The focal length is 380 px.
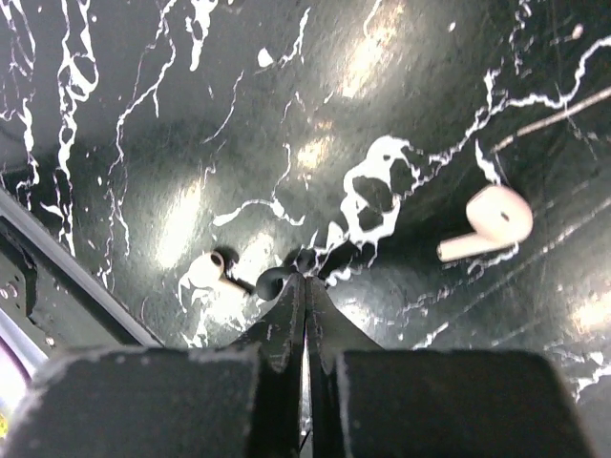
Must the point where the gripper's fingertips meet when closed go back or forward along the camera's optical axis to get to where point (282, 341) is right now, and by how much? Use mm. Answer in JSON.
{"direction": "back", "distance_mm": 65}

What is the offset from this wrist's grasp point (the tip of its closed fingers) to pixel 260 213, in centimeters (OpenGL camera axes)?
(-2.0, 2.8, -1.4)

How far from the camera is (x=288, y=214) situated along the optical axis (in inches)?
6.15

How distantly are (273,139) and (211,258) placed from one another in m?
0.069

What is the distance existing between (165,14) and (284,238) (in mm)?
101

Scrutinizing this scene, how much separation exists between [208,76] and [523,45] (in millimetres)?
110

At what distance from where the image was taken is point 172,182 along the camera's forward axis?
18.3 centimetres

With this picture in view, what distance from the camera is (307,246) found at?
0.158m

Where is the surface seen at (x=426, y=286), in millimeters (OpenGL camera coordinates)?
(43, -20, -139)

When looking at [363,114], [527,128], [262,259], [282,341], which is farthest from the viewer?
[262,259]

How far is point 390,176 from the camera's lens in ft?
0.422

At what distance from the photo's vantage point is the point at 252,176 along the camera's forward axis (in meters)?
0.157

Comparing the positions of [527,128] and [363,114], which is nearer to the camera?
[527,128]

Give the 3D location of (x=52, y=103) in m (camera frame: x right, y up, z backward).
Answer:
(-0.142, 0.072, -0.204)

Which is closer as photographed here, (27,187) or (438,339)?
(438,339)

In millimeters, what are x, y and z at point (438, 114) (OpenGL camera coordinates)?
(39, 36, -114)

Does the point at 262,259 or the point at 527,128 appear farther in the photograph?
the point at 262,259

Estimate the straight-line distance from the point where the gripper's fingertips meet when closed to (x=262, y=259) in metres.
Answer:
0.033

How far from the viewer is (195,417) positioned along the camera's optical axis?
0.037 m

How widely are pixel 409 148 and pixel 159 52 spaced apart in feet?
0.366

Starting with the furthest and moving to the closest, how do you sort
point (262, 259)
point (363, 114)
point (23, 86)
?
point (23, 86)
point (262, 259)
point (363, 114)

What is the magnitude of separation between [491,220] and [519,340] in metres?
0.051

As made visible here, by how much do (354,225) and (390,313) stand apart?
1.55 inches

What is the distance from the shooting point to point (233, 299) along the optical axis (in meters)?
0.195

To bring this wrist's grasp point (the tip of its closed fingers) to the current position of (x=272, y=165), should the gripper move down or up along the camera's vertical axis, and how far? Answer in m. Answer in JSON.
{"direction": "up", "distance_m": 0.046}

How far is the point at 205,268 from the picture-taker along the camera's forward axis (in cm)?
18.1

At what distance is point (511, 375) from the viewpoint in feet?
0.104
